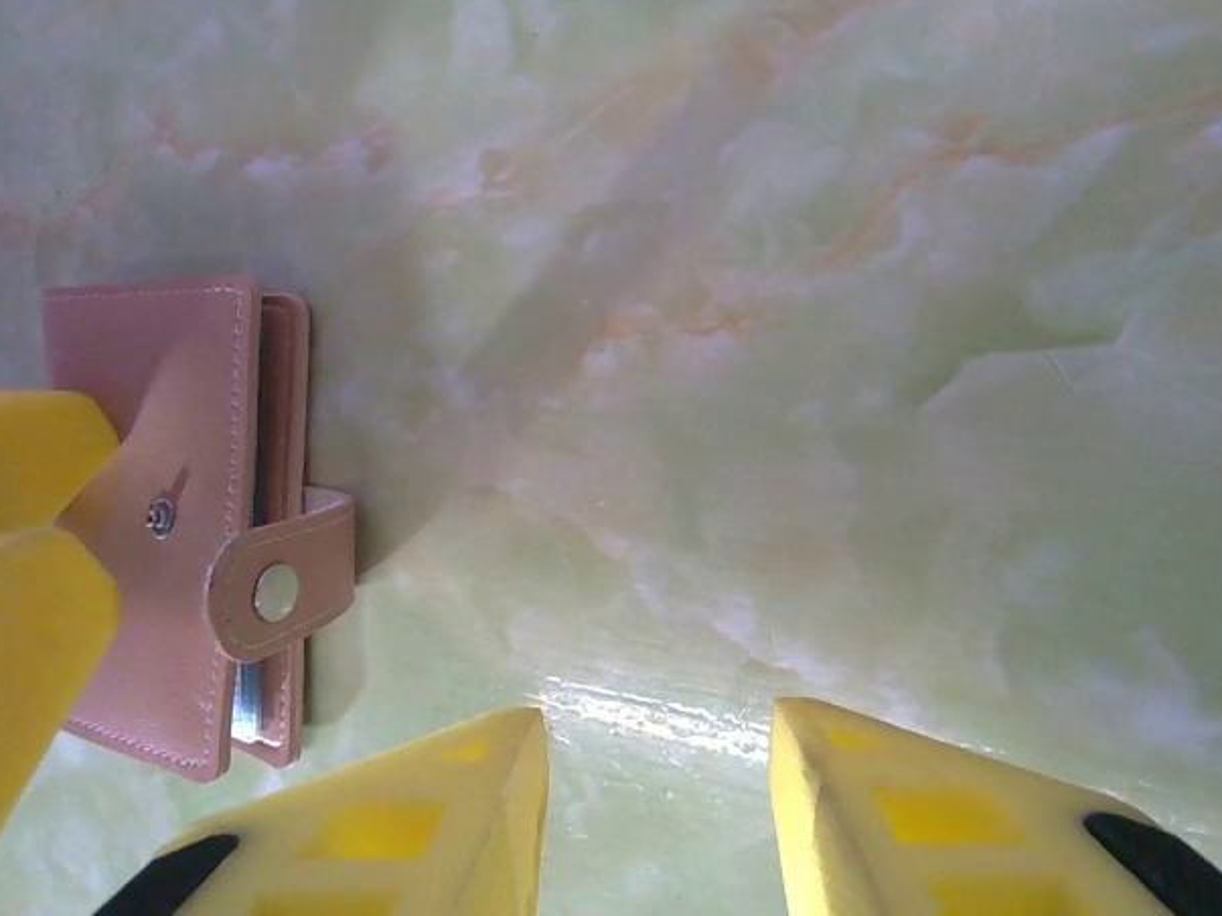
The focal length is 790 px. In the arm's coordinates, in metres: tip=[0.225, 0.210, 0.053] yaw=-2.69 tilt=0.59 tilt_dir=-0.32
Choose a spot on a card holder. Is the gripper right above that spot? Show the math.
Card holder: at (227, 556)
Going straight down, the gripper lands at: (767, 640)
Error right in the picture ≈ -0.082 m
Error up in the picture ≈ 0.016 m
Picture right, in the arm's axes = (cos(yaw), sin(yaw)) = (cos(-2.69), sin(-2.69)) = (-0.900, -0.436)
Picture up, in the arm's axes = (-sin(yaw), cos(yaw)) = (0.436, -0.900)
Move = error right × picture right + error up × picture up = -0.082 × (-0.900, -0.436) + 0.016 × (0.436, -0.900) = (0.081, 0.021) m
Target = tip + move = (0.225, 0.210) + (0.081, 0.021) = (0.306, 0.231) m
Distance to move = √(0.081² + 0.021²) = 0.084 m
Lined up (within 0.02 m)? 0.084 ≥ 0.02, so no
